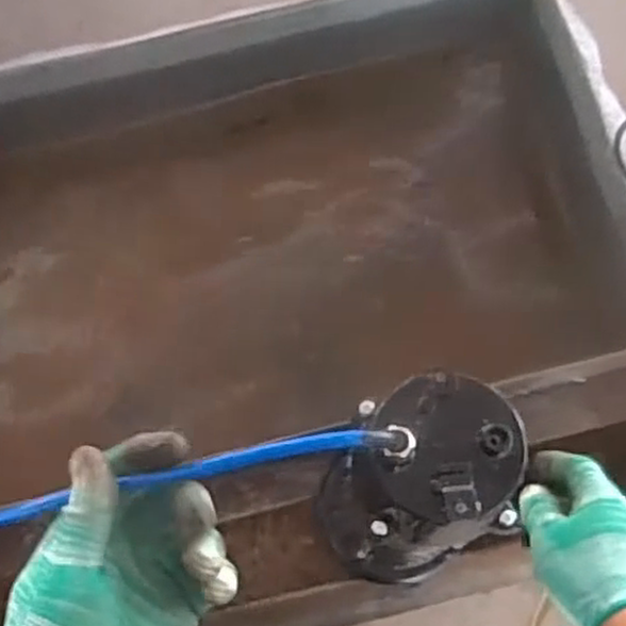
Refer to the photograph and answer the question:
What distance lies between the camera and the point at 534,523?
0.537 m

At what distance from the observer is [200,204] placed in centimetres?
92.0

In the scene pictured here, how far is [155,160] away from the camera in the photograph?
0.904 metres

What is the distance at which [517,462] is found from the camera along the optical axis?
42.1 centimetres

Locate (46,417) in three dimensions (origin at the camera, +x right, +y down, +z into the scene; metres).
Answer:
(-0.313, 0.125, 0.880)

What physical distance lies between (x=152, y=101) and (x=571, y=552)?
0.639 metres

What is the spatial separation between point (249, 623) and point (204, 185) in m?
0.511

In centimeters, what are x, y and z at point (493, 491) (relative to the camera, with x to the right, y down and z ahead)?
(9.6, 9.8, 41.4)

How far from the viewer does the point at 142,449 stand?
369 mm

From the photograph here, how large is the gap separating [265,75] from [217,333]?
282 mm

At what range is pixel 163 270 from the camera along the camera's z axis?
0.923m

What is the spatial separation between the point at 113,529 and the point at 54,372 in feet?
1.827

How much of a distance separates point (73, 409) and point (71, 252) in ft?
0.583

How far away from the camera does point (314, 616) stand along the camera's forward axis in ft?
1.968

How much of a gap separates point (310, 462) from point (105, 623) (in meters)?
0.324

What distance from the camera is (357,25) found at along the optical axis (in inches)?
35.17

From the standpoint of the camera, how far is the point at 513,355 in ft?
2.808

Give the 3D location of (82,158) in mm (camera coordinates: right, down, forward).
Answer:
(-254, -160, 882)
